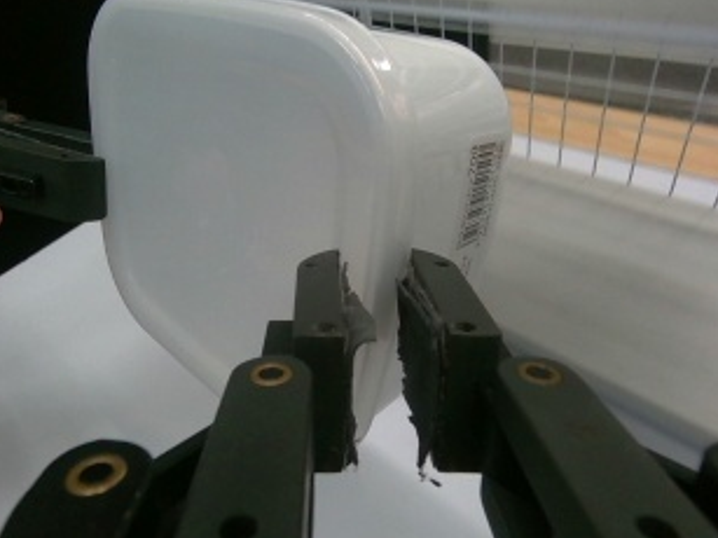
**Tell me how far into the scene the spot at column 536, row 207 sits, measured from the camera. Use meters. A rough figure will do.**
0.37 m.

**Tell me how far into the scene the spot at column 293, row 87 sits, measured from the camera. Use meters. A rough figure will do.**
0.11 m.

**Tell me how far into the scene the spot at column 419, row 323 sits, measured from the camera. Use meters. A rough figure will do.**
0.09 m.

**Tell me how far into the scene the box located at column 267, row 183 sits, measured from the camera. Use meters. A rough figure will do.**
0.14 m.

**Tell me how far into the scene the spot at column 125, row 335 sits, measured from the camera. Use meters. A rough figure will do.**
0.37 m.

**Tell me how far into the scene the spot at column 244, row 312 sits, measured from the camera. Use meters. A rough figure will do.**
0.17 m.

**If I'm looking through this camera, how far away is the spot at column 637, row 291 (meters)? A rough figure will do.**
0.31 m.

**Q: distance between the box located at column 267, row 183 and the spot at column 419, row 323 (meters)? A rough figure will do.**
0.07 m.

